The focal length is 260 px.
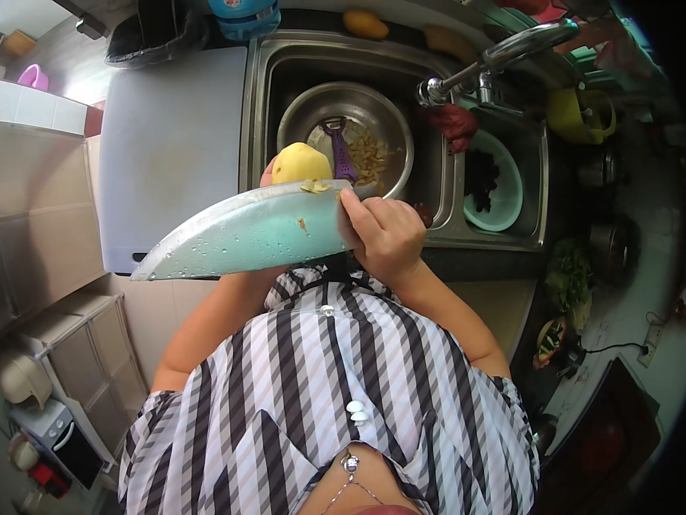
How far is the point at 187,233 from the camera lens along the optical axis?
0.607ft

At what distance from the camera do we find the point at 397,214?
27.7 centimetres

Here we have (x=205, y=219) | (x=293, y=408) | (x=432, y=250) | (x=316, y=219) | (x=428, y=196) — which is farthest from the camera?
(x=428, y=196)

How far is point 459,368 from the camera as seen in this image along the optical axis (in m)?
0.204

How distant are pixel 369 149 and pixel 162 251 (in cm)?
63.3

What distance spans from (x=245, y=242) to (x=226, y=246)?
0.016m

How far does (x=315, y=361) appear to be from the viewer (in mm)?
187

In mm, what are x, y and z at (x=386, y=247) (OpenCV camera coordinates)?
(44, -10, 265)

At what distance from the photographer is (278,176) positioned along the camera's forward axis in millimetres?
264

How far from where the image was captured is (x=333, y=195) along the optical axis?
0.894 ft

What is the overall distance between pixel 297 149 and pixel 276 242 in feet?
0.345

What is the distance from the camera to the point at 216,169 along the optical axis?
0.397 m

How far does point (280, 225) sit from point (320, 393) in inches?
5.75

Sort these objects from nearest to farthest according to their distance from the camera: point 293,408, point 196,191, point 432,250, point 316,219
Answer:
point 293,408 → point 316,219 → point 196,191 → point 432,250

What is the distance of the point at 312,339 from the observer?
0.667ft

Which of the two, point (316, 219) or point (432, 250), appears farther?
point (432, 250)

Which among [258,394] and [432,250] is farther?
[432,250]

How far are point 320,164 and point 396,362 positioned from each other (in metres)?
0.208

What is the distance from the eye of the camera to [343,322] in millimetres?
228

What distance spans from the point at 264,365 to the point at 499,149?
2.749ft

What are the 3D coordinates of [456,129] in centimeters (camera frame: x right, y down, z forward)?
(25.2, -27.0, 47.9)

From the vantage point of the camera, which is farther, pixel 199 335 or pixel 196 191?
pixel 196 191

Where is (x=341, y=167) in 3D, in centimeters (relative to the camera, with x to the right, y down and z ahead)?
(0.1, -23.5, 66.2)
